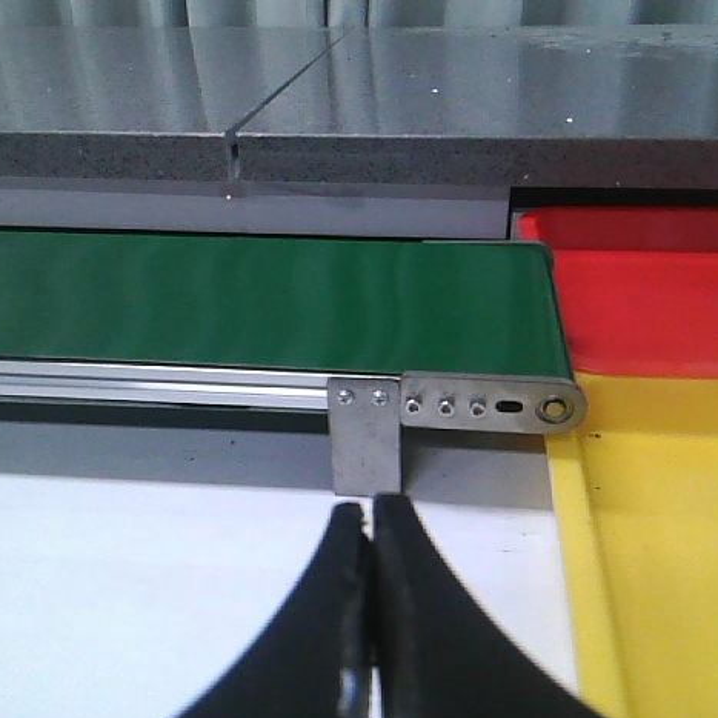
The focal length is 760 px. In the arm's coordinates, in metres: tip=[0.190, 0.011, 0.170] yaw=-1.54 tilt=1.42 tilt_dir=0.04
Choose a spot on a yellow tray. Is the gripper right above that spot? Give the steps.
Yellow tray: pixel (709, 492)
Spot straight below the gripper: below the picture
Gap right in the picture ≈ 0.149 m
Gap up in the picture ≈ 0.199 m
Picture right, in the arm's axes = (cos(yaw), sin(yaw)) = (cos(-1.54), sin(-1.54)) = (0.031, -1.000)
Picture up, in the arm's axes = (-sin(yaw), cos(yaw)) = (1.000, 0.031)
Move = gap right * picture right + gap up * picture up = 0.149 * (0.031, -1.000) + 0.199 * (1.000, 0.031) = (0.204, -0.143) m
Target = tip + move = (0.190, 0.011) + (0.204, -0.143) = (0.394, -0.132) m
Distance to move = sqrt(0.204^2 + (-0.143)^2) = 0.249 m
Lined up (within 0.02 m)? 0.249 >= 0.02, so no
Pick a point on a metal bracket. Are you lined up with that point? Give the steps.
Metal bracket: pixel (363, 406)
Spot straight below the gripper: below the picture
Gap right in the picture ≈ -0.012 m
Gap up in the picture ≈ 0.202 m
Picture right, in the arm's axes = (cos(yaw), sin(yaw)) = (cos(-1.54), sin(-1.54)) = (0.031, -1.000)
Picture up, in the arm's axes = (-sin(yaw), cos(yaw)) = (1.000, 0.031)
Move = gap right * picture right + gap up * picture up = -0.012 * (0.031, -1.000) + 0.202 * (1.000, 0.031) = (0.202, 0.018) m
Target = tip + move = (0.190, 0.011) + (0.202, 0.018) = (0.392, 0.029) m
Distance to move = sqrt(0.202^2 + 0.018^2) = 0.203 m
Lined up (within 0.02 m)? 0.203 >= 0.02, so no
